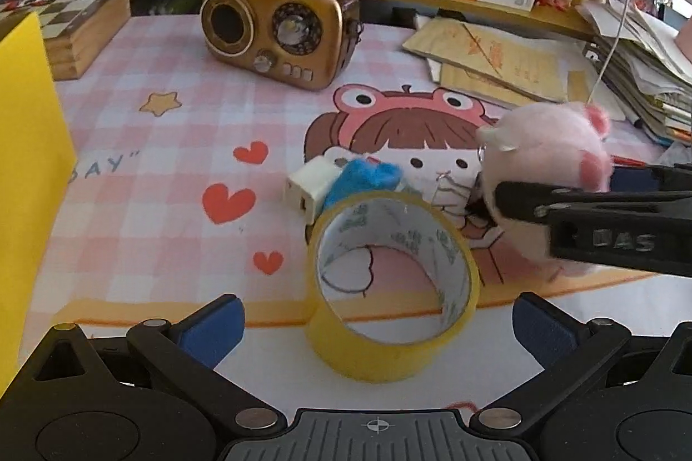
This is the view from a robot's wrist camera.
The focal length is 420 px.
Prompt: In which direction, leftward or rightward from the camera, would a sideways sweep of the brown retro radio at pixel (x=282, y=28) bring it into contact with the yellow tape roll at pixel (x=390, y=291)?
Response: Rightward.

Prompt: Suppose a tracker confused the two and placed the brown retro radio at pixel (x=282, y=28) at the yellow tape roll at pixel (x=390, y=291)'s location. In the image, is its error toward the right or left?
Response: Right.

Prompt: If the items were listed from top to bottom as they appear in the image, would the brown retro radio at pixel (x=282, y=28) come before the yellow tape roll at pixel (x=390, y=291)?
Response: Yes.

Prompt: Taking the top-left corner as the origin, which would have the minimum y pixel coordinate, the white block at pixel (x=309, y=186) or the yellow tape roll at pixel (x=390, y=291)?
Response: The white block.

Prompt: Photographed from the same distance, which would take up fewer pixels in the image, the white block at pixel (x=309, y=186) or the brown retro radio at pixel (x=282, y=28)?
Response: The white block.

